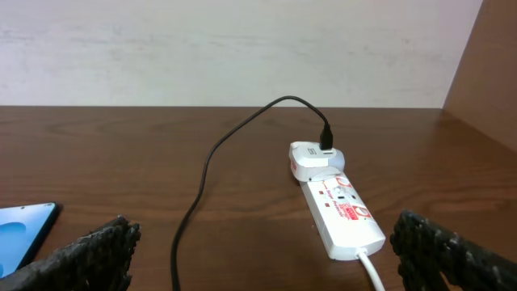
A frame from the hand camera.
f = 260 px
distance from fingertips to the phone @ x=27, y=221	33.4 cm
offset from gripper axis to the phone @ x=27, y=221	left by 26.2 cm / down by 13.2 cm
